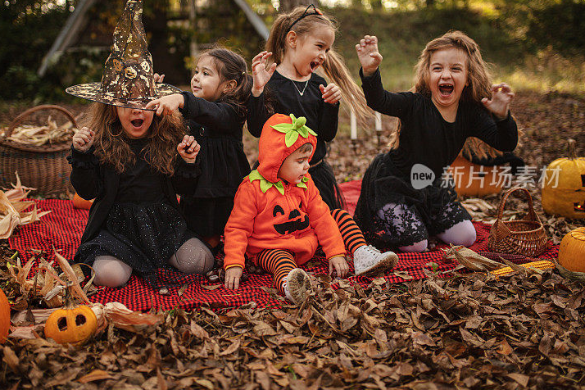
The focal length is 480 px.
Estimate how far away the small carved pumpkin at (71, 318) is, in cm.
258.2
